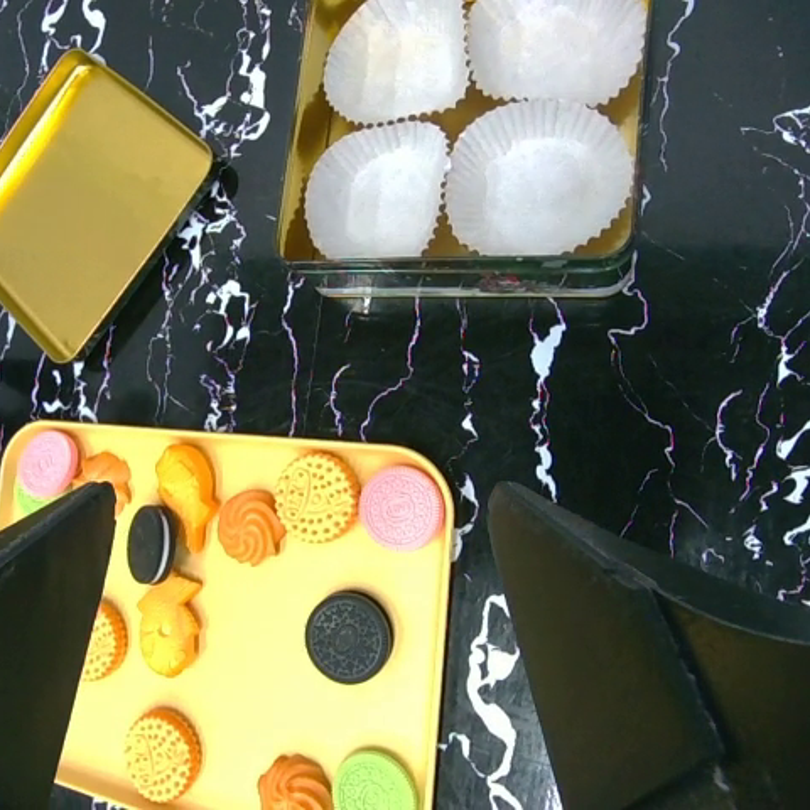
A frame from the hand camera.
Prompt: Reading the picture like a line of English text, which of the orange cookie seen at (x=162, y=751) or the black round cookie seen at (x=346, y=633) would you reach last?
(1) the black round cookie (2) the orange cookie
Response: 1

Prompt: Suppose the orange cookie seen at (x=162, y=751) and the black round cookie seen at (x=346, y=633) trade spots. Would the orange cookie seen at (x=162, y=751) then be the one farther left in the image?
(1) no (2) yes
Response: 1

